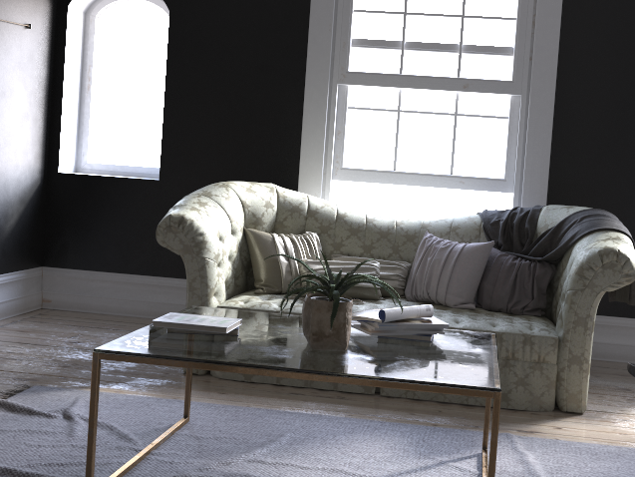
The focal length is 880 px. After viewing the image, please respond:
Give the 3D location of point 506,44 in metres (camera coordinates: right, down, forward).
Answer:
(1.39, -1.42, 6.35)

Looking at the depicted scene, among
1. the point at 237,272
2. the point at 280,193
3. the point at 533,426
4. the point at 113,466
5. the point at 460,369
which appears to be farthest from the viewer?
the point at 280,193

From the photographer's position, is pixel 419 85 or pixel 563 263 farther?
pixel 419 85

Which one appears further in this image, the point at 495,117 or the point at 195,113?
the point at 195,113

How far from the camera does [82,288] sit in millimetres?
7141

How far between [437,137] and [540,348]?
2174 mm

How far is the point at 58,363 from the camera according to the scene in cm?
540

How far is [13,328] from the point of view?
6.34m

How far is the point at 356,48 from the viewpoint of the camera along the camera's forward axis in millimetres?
6553

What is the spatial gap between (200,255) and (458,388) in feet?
8.36

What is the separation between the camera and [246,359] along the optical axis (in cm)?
320

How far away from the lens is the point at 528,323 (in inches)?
200

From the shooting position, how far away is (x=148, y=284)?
23.1ft

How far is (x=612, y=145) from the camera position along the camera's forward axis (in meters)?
6.34

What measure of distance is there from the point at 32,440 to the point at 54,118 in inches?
148

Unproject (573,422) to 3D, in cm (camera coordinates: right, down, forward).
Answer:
(138, 99, 471)

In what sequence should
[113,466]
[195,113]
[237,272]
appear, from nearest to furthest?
1. [113,466]
2. [237,272]
3. [195,113]

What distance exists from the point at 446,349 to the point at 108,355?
4.33ft

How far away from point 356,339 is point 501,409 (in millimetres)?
1577

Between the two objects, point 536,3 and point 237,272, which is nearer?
point 237,272

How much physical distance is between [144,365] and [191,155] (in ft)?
6.70

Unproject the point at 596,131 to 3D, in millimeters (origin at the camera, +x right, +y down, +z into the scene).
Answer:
(2051, -787, 6354)

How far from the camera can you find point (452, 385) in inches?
118
